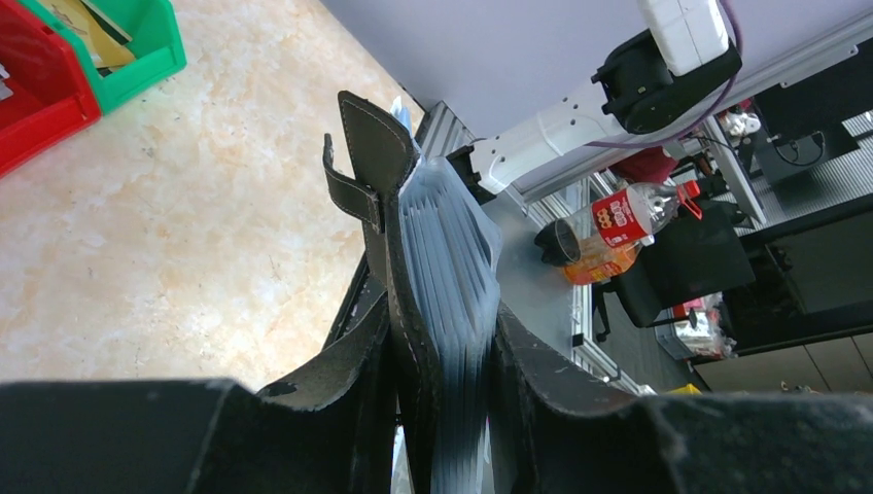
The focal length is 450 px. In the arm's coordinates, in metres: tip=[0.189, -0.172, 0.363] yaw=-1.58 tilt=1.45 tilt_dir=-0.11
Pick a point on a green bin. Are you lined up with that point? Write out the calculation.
Green bin: pixel (116, 92)
Going straight down, the gripper lands at: (166, 429)
Offset right in the picture ≈ -0.138 m
Offset up in the picture ≈ 0.279 m
Picture right, in the arm's axes = (cos(yaw), sin(yaw)) = (cos(-1.58), sin(-1.58)) = (-0.009, -1.000)
Picture up, in the arm's axes = (-sin(yaw), cos(yaw)) = (1.000, -0.009)
Move = offset right · picture right + offset up · picture up = -0.138 · (-0.009, -1.000) + 0.279 · (1.000, -0.009) = (0.280, 0.135) m
New position = tip + move = (0.189, -0.172) + (0.280, 0.135) = (0.469, -0.037) m
Length of the move = √(0.280² + 0.135²) = 0.311 m
Lined up (within 0.02 m)? 0.311 ≥ 0.02, so no
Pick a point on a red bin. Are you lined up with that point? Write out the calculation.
Red bin: pixel (49, 108)
Going straight down, the gripper lands at: (166, 429)
Offset right in the picture ≈ -0.168 m
Offset up in the picture ≈ 0.224 m
Picture right, in the arm's axes = (cos(yaw), sin(yaw)) = (cos(-1.58), sin(-1.58)) = (-0.009, -1.000)
Picture up, in the arm's axes = (-sin(yaw), cos(yaw)) = (1.000, -0.009)
Move = offset right · picture right + offset up · picture up = -0.168 · (-0.009, -1.000) + 0.224 · (1.000, -0.009) = (0.226, 0.166) m
New position = tip + move = (0.189, -0.172) + (0.226, 0.166) = (0.415, -0.006) m
Length of the move = √(0.226² + 0.166²) = 0.280 m
Lined up (within 0.02 m)? 0.280 ≥ 0.02, so no
